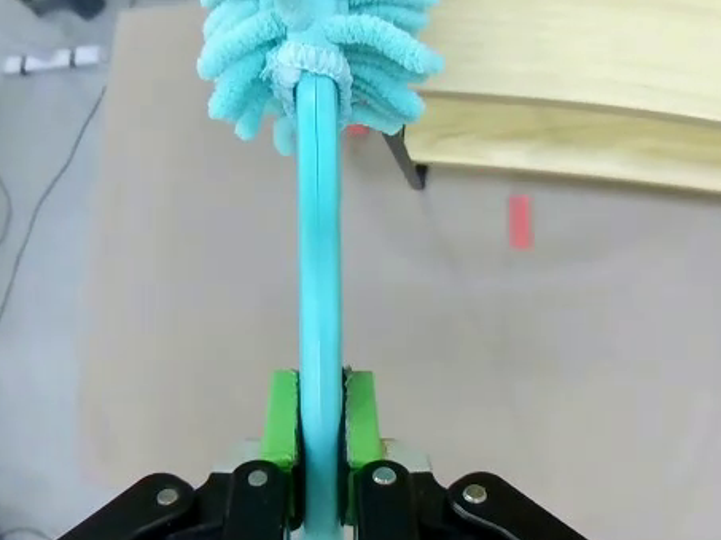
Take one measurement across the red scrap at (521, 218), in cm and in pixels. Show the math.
True size ~ 5.4 cm
Edge pixels: (521, 195), (521, 249)
Size in the image = 249 - 195 = 54 px
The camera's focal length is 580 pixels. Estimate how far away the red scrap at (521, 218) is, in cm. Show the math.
Depth = focal length * true size / size in the image = 580 * 5.4 / 54 = 58.0 cm
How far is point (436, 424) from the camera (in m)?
0.563
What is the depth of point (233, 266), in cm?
62.3
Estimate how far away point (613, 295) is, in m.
0.523
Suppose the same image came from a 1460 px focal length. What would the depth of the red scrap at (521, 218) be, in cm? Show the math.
Depth = focal length * true size / size in the image = 1460 * 5.4 / 54 = 146.0 cm
